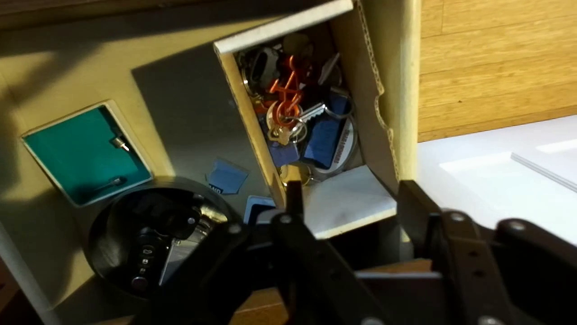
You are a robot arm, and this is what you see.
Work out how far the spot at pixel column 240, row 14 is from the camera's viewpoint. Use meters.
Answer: 0.248 meters.
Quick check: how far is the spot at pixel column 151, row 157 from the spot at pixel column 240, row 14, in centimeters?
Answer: 14.0 centimeters.
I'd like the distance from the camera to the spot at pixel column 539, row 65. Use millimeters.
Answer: 1364 millimeters.
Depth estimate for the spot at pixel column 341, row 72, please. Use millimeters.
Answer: 263 millimeters.
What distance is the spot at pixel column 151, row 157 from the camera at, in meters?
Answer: 0.286 meters.
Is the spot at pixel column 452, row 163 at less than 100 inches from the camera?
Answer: Yes.
